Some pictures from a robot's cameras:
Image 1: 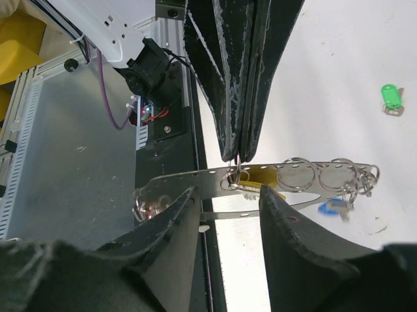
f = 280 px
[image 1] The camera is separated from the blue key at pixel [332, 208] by 0.39m.
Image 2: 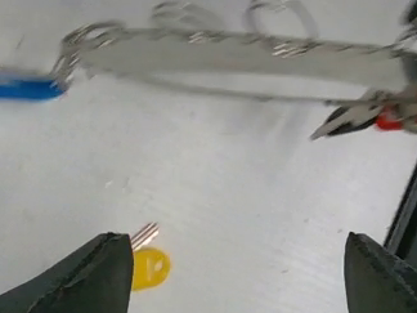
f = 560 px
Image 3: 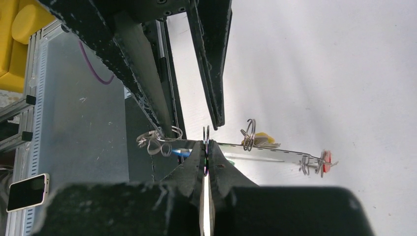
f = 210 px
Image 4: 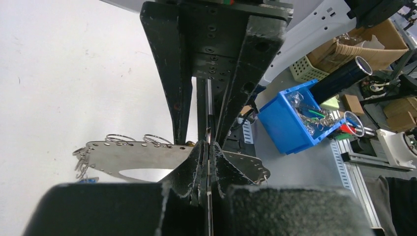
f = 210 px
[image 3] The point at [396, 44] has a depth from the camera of 0.32m.
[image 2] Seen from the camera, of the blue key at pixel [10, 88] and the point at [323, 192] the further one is the point at [323, 192].
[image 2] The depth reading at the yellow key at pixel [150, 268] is 0.31m.
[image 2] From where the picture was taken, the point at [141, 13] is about 0.31m away.
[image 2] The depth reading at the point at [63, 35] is 0.29m.
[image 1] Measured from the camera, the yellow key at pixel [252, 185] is 0.16m away.
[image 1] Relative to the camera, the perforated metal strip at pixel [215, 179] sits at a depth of 0.16m.
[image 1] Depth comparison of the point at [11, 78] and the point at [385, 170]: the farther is the point at [11, 78].
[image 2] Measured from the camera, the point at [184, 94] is 0.32m away.
